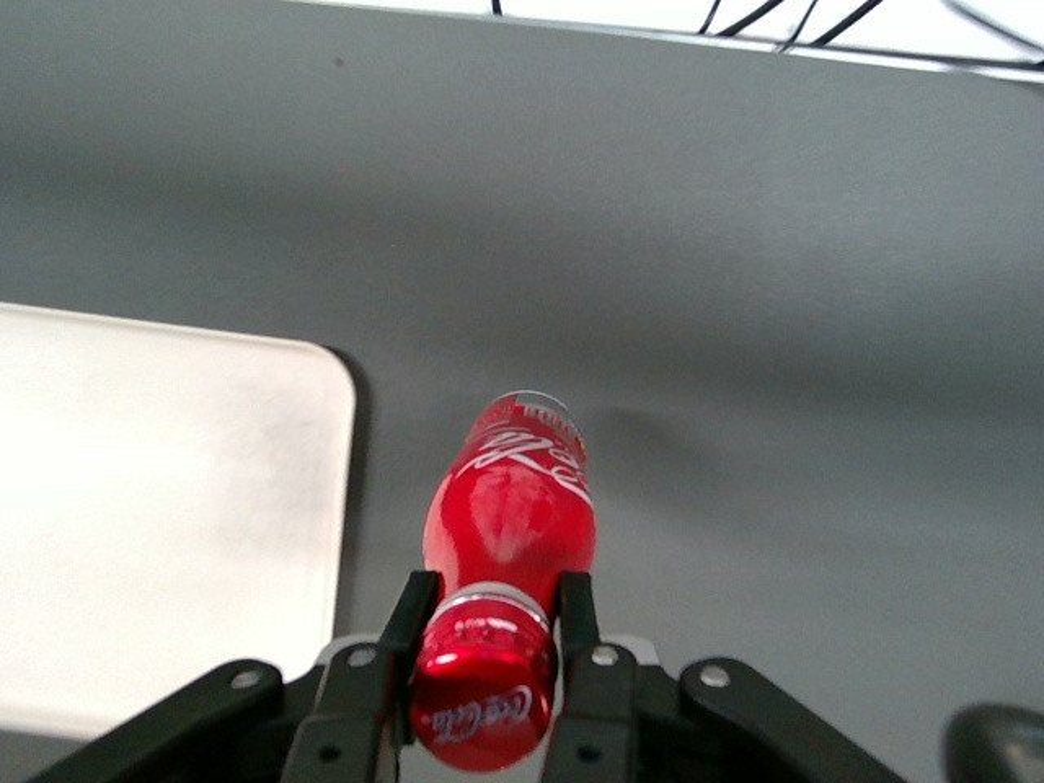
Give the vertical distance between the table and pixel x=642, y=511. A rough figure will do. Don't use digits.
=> Zero centimetres.
